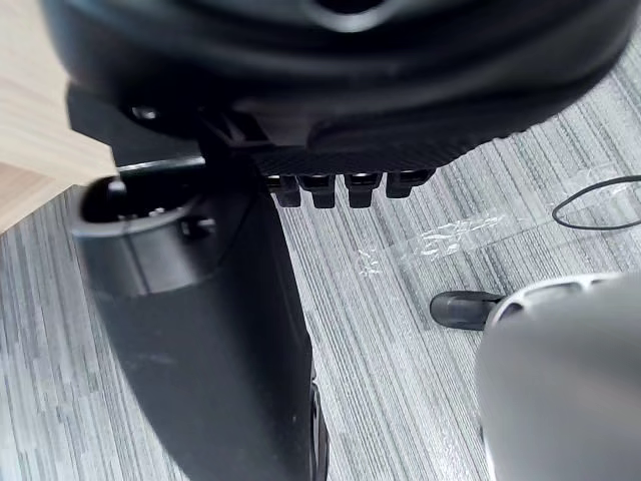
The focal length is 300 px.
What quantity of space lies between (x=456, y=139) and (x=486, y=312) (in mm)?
530

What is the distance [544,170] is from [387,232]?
11.72 inches

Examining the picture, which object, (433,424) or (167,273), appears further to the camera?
(433,424)

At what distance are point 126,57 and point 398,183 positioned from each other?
0.096 meters

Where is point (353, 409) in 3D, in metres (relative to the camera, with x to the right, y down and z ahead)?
(0.051, 0.337, 0.616)

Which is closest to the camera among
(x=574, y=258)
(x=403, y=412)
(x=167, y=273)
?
(x=167, y=273)

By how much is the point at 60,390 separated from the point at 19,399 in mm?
210

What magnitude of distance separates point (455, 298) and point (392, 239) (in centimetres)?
16.1

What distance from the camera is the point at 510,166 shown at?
1.830 feet

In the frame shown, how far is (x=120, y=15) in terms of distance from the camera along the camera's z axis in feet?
0.115

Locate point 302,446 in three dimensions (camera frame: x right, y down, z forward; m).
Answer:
(-0.006, 0.049, 0.072)

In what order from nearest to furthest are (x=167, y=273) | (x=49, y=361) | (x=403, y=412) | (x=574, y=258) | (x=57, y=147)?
1. (x=167, y=273)
2. (x=57, y=147)
3. (x=574, y=258)
4. (x=403, y=412)
5. (x=49, y=361)

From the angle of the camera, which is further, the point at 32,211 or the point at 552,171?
the point at 32,211

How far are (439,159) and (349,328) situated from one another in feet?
1.939

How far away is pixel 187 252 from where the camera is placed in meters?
0.043

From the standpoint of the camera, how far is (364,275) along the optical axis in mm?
628

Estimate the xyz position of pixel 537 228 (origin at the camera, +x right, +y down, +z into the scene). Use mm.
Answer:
(372, -27, 536)

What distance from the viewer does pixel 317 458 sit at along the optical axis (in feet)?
0.294

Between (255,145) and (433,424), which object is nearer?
(255,145)

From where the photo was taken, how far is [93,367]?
2.715ft

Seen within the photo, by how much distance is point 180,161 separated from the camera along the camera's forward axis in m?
0.048

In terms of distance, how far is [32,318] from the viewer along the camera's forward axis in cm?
92.3

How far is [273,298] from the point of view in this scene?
6.1 cm
